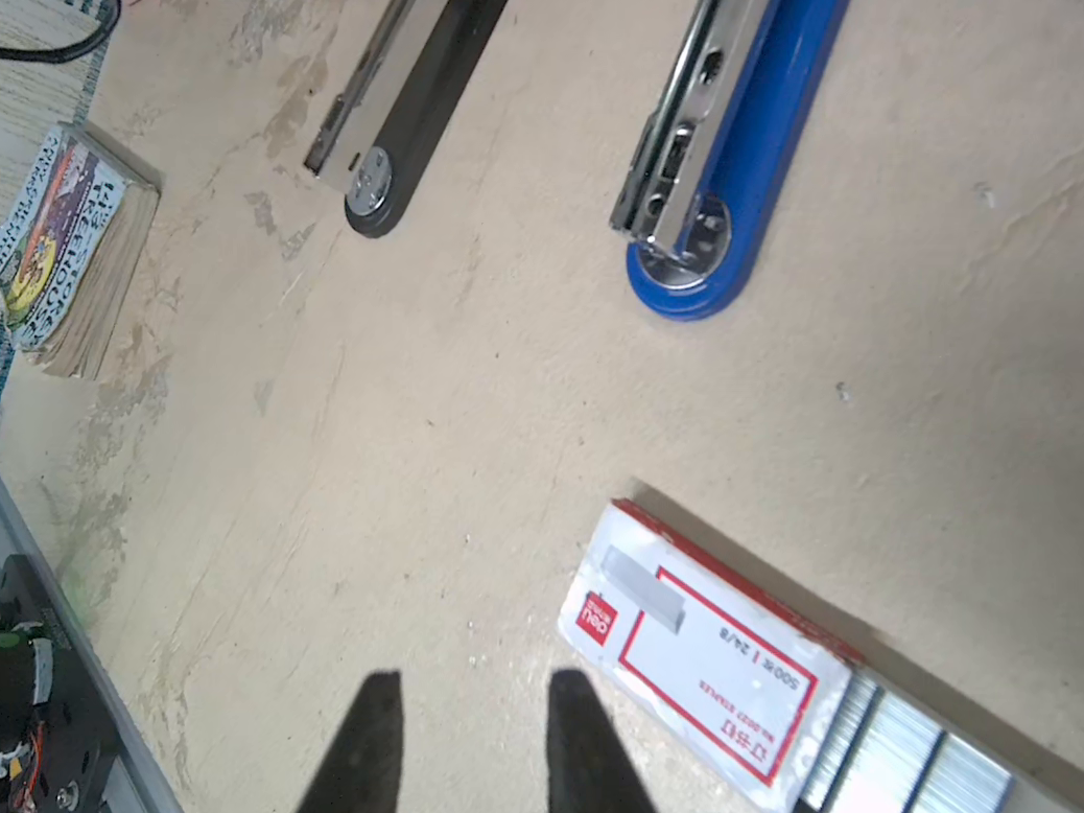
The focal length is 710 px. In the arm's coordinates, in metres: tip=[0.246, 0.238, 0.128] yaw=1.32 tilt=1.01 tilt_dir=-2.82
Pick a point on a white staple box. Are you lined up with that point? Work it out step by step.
White staple box: pixel (698, 677)
Spot straight below the gripper: (746, 652)
Error right in the image: about -0.013 m
Error up in the image: about -0.005 m
Image right, in the arm's axes = (cos(yaw), sin(yaw)) = (cos(1.32), sin(1.32)) = (0.248, 0.969)
Image up, in the arm's axes = (-sin(yaw), cos(yaw)) = (-0.969, 0.248)
Move = error right * image right + error up * image up = -0.013 * (0.248, 0.969) + (-0.005) * (-0.969, 0.248) = (0.002, -0.014) m
New position = tip + move = (0.246, 0.238) + (0.002, -0.014) = (0.248, 0.224) m
Length of the move = sqrt(0.002^2 + (-0.014)^2) = 0.014 m
Lined up (within 0.02 m)? 0.014 < 0.02, so yes
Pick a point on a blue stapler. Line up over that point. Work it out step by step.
Blue stapler: pixel (774, 24)
Spot straight below the gripper: (746, 652)
Error right in the image: about 0.030 m
Error up in the image: about 0.152 m
Image right, in the arm's axes = (cos(yaw), sin(yaw)) = (cos(1.32), sin(1.32)) = (0.248, 0.969)
Image up, in the arm's axes = (-sin(yaw), cos(yaw)) = (-0.969, 0.248)
Move = error right * image right + error up * image up = 0.030 * (0.248, 0.969) + 0.152 * (-0.969, 0.248) = (-0.140, 0.067) m
New position = tip + move = (0.246, 0.238) + (-0.140, 0.067) = (0.106, 0.305) m
Length of the move = sqrt((-0.140)^2 + 0.067^2) = 0.155 m
Lined up before the move (within 0.02 m)? 0.155 >= 0.02, so no
